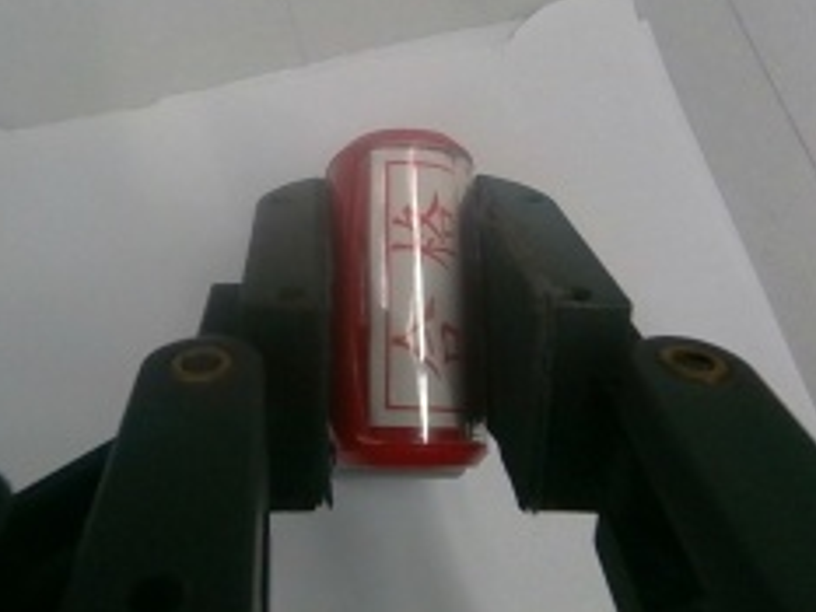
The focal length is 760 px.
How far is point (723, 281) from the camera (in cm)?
13.8
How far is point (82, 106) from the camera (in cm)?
14.8
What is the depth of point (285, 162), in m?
0.142
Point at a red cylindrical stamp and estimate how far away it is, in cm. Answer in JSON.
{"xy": [400, 173], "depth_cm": 9.6}
